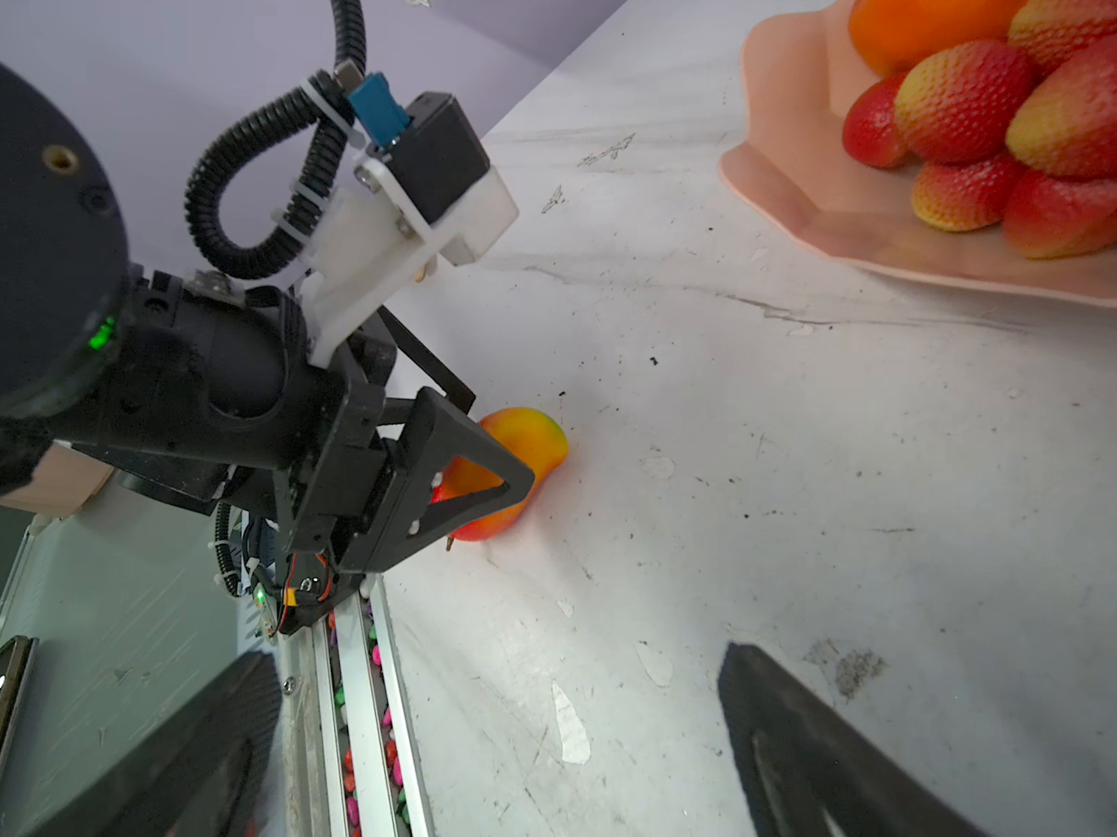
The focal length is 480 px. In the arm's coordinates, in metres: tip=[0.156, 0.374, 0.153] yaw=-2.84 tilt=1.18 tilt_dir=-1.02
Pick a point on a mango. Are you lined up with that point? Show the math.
Mango: at (523, 428)
Going straight down, the gripper lands at: (666, 721)
Gap right in the image ≈ -0.038 m
Gap up in the image ≈ 0.122 m
Image right, in the arm's axes = (cos(yaw), sin(yaw)) = (cos(-2.84), sin(-2.84)) = (-0.955, -0.297)
Image up, in the arm's axes = (-sin(yaw), cos(yaw)) = (0.297, -0.955)
Move = gap right × image right + gap up × image up = -0.038 × (-0.955, -0.297) + 0.122 × (0.297, -0.955) = (0.073, -0.105) m
Target = tip + move = (0.156, 0.374) + (0.073, -0.105) = (0.229, 0.269) m
Distance to move = √(0.073² + (-0.105)²) = 0.128 m
Lined up (within 0.02 m)? 0.128 ≥ 0.02, so no
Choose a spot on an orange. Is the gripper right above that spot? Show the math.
Orange: at (902, 27)
Going straight down, the gripper lands at: (666, 721)
Gap right in the image ≈ 0.175 m
Gap up in the image ≈ 0.232 m
Image right, in the arm's axes = (cos(yaw), sin(yaw)) = (cos(-2.84), sin(-2.84)) = (-0.955, -0.297)
Image up, in the arm's axes = (-sin(yaw), cos(yaw)) = (0.297, -0.955)
Move = gap right × image right + gap up × image up = 0.175 × (-0.955, -0.297) + 0.232 × (0.297, -0.955) = (-0.098, -0.274) m
Target = tip + move = (0.156, 0.374) + (-0.098, -0.274) = (0.058, 0.100) m
Distance to move = √((-0.098)² + (-0.274)²) = 0.291 m
Lined up (within 0.02 m)? 0.291 ≥ 0.02, so no
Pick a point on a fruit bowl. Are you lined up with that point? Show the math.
Fruit bowl: at (836, 206)
Going straight down, the gripper lands at: (666, 721)
Gap right in the image ≈ 0.132 m
Gap up in the image ≈ 0.190 m
Image right, in the arm's axes = (cos(yaw), sin(yaw)) = (cos(-2.84), sin(-2.84)) = (-0.955, -0.297)
Image up, in the arm's axes = (-sin(yaw), cos(yaw)) = (0.297, -0.955)
Move = gap right × image right + gap up × image up = 0.132 × (-0.955, -0.297) + 0.190 × (0.297, -0.955) = (-0.070, -0.221) m
Target = tip + move = (0.156, 0.374) + (-0.070, -0.221) = (0.086, 0.153) m
Distance to move = √((-0.070)² + (-0.221)²) = 0.232 m
Lined up (within 0.02 m)? 0.232 ≥ 0.02, so no
